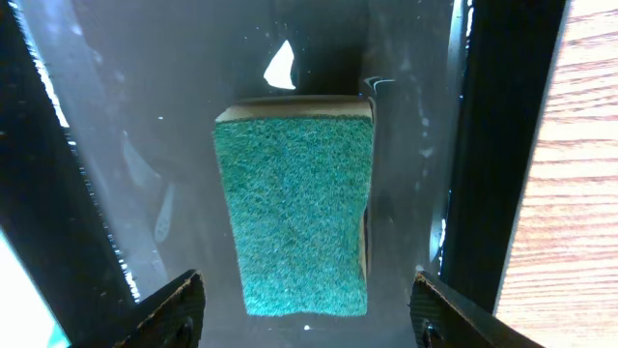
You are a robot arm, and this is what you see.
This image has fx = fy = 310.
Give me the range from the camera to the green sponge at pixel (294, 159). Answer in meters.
It's 0.111 m away.
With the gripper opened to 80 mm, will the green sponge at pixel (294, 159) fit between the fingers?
Yes
